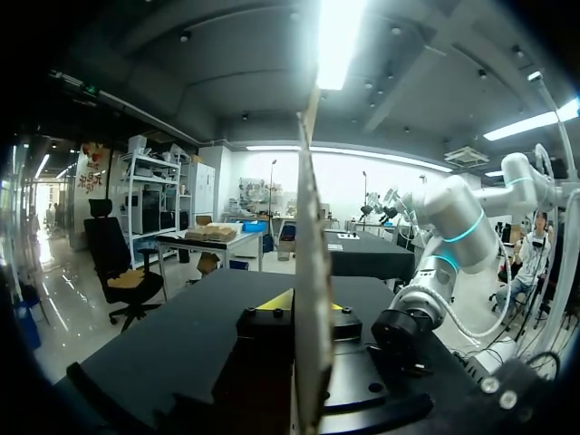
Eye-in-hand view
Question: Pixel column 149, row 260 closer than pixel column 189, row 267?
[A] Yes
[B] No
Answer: A

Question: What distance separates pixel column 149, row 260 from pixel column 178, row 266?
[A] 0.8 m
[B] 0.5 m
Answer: B

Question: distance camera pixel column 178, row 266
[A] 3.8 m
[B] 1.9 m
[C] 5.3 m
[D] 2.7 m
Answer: D

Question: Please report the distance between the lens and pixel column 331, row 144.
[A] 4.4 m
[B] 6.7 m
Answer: A

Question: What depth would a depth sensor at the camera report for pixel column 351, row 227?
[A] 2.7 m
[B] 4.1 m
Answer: B

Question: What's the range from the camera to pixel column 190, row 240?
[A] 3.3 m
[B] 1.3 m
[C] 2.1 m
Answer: B

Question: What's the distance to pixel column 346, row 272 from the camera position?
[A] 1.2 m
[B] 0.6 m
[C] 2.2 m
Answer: A

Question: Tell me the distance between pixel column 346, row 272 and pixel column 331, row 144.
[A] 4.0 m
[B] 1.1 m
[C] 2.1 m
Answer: A

